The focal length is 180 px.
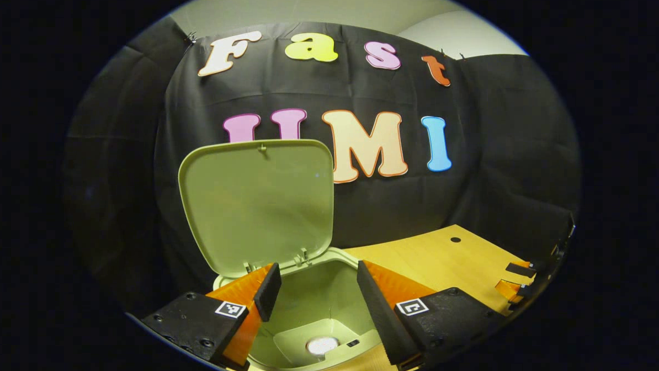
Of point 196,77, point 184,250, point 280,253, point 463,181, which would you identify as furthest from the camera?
point 463,181

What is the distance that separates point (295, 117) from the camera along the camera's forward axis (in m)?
0.552

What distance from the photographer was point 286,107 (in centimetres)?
54.3

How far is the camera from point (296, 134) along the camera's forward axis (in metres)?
0.564

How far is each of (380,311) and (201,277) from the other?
0.982m

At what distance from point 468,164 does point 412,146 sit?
432mm

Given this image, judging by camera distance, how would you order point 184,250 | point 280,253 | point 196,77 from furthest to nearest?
point 184,250 > point 196,77 > point 280,253

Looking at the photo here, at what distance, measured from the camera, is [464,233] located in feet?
2.297

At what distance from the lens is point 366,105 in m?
0.602

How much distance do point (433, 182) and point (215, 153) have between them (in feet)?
2.725

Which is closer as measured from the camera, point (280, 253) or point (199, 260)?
point (280, 253)

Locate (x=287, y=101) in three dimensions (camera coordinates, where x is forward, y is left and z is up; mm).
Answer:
(540, 141, 331)

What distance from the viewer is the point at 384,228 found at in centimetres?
72.4

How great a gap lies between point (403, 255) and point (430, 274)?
165mm

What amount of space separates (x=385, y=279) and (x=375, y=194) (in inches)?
23.55

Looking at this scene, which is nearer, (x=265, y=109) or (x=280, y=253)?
(x=280, y=253)

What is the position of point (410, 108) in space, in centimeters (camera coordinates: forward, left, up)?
(64.2, -35.7, 37.6)

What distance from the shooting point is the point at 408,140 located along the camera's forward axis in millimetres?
663

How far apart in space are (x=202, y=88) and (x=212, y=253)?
2.264 ft

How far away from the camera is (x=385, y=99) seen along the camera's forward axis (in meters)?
0.613

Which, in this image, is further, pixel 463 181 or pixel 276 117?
pixel 463 181

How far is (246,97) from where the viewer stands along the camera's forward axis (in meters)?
0.505

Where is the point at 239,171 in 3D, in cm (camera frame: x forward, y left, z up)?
(17.3, 9.6, 1.7)
